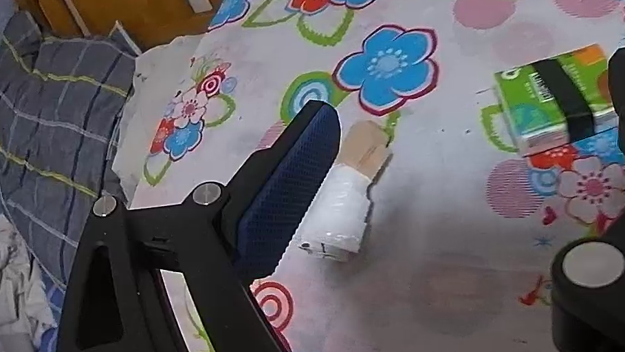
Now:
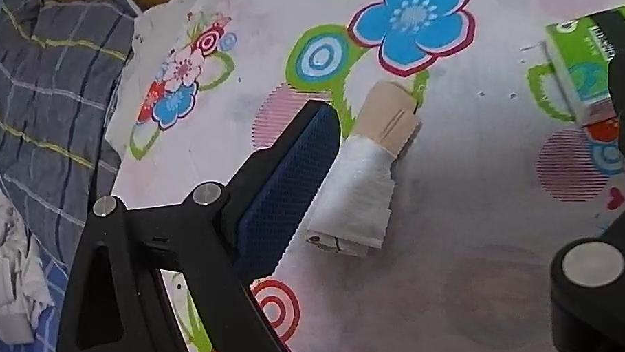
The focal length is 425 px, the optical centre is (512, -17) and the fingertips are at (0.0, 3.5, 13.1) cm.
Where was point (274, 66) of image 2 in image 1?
[270, 107]
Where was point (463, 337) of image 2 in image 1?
[423, 326]
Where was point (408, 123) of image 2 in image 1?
[381, 154]
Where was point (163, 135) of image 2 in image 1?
[174, 165]
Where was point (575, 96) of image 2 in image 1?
[515, 131]
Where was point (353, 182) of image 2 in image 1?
[337, 201]
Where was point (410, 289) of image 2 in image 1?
[382, 287]
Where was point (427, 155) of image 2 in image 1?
[396, 180]
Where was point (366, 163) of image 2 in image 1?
[347, 186]
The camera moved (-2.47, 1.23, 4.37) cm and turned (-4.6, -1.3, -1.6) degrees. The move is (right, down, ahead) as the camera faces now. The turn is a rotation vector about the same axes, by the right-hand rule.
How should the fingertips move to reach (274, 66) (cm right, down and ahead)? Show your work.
Match in image 1: (270, 107)
Lens distortion: too large to triangulate
Depth by eye ≈ 24.5 cm
Right of the camera ≈ -15.7 cm
Down from the camera ≈ 5.5 cm
From the fingertips = (right, down, depth) - fingertips = (-15.7, 5.5, 24.5) - (0.0, 3.5, 13.1) = (-15.7, 2.0, 11.4) cm
Is that point where the fingertips would close? no
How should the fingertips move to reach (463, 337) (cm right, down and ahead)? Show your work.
Match in image 1: (423, 326)
Lens distortion: too large to triangulate
Depth by eye ≈ 12.4 cm
Right of the camera ≈ -1.9 cm
Down from the camera ≈ 14.1 cm
From the fingertips = (right, down, depth) - fingertips = (-1.9, 14.1, 12.4) - (0.0, 3.5, 13.1) = (-1.9, 10.6, -0.7) cm
Is that point where the fingertips would close? no
